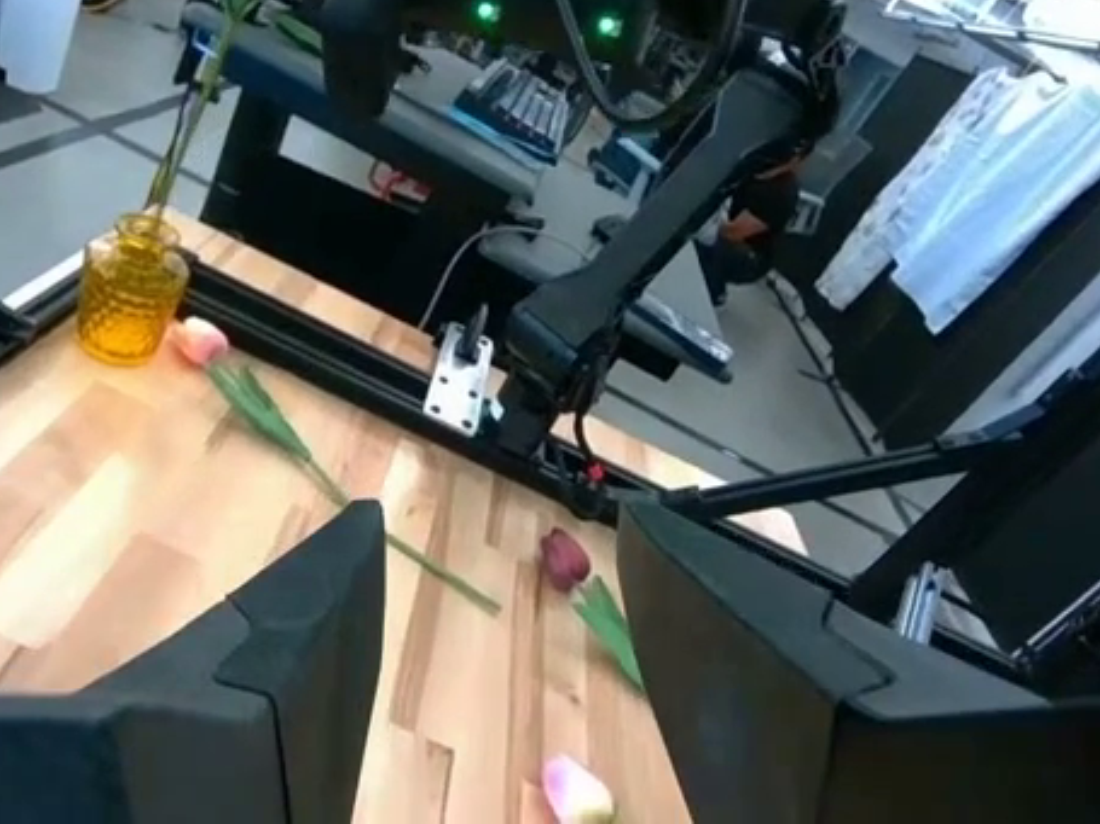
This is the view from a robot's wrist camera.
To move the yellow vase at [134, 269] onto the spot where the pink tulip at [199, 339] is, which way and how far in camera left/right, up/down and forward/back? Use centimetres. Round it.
3 cm right / 4 cm down / 7 cm forward

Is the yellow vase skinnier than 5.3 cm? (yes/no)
no

